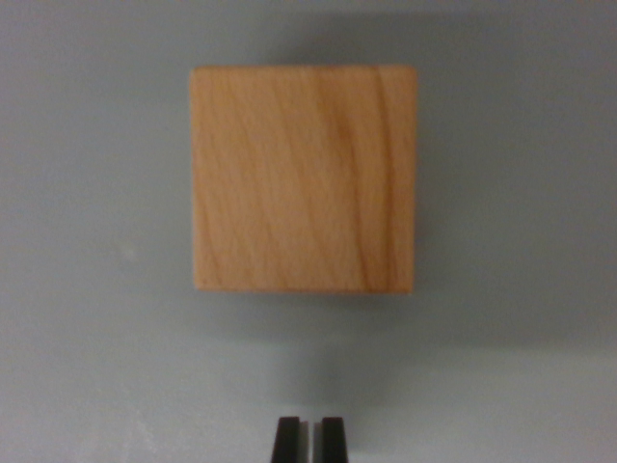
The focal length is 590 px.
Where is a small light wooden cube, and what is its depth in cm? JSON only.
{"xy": [305, 149], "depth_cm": 11.4}
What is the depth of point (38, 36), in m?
0.156
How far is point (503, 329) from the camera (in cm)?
15.9
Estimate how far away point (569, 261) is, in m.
0.157
